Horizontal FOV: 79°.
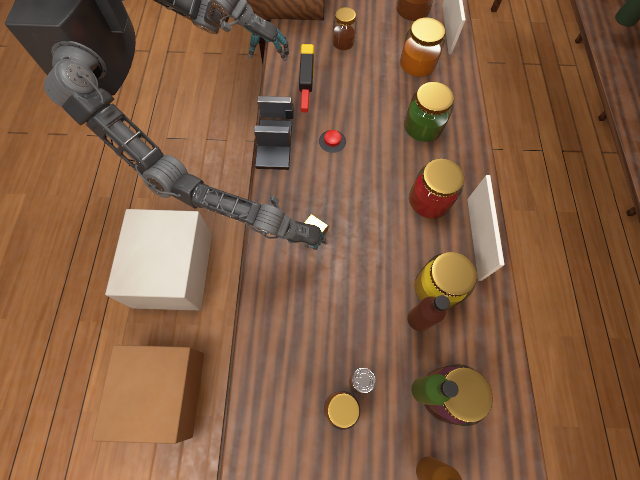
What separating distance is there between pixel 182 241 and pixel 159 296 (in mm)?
290

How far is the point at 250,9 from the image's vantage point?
3.862 ft

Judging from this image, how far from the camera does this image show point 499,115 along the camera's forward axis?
264.8 cm

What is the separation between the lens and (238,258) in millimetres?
2229

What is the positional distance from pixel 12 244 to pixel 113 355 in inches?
42.66

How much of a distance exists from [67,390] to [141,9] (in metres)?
2.738

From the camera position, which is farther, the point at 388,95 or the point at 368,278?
the point at 388,95

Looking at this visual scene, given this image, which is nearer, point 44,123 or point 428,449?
point 428,449

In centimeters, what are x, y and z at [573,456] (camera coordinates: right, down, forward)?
(122.9, 104.9, 187.4)

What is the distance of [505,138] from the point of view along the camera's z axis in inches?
101.42

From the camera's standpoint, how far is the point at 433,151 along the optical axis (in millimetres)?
1535

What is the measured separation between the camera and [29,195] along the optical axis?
2361 millimetres

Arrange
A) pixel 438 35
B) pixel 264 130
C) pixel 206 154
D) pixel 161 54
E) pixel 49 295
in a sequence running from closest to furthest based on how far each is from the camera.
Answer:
pixel 264 130, pixel 438 35, pixel 49 295, pixel 206 154, pixel 161 54

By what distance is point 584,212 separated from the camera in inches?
93.55

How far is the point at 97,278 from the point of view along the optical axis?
217.2cm

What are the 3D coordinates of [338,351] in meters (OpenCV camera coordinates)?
(0.059, 0.358, 1.240)

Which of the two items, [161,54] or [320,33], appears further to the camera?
[161,54]

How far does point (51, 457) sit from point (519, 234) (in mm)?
2733

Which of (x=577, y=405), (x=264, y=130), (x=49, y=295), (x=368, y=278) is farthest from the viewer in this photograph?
(x=49, y=295)

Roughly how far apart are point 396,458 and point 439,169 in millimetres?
911

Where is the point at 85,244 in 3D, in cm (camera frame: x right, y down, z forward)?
(-136.3, 2.6, 224.7)

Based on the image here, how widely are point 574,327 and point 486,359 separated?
1.225m

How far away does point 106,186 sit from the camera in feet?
7.852
